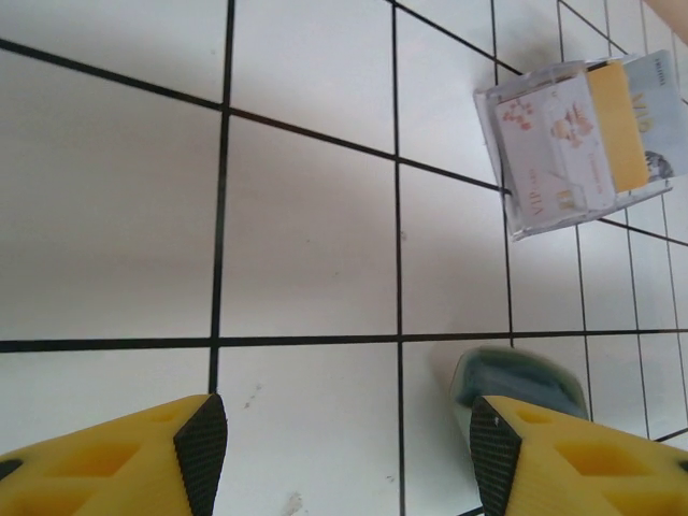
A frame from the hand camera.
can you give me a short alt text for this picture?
a yellow two-fingered gripper reaches over a white tiled surface with a clear holder of cards and a pale green rounded object.
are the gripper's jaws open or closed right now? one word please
open
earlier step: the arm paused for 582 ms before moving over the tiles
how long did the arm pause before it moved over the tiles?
it paused for 582 ms.
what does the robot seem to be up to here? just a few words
probably reaching for the pale green object
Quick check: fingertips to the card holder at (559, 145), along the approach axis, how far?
~0.216 meters
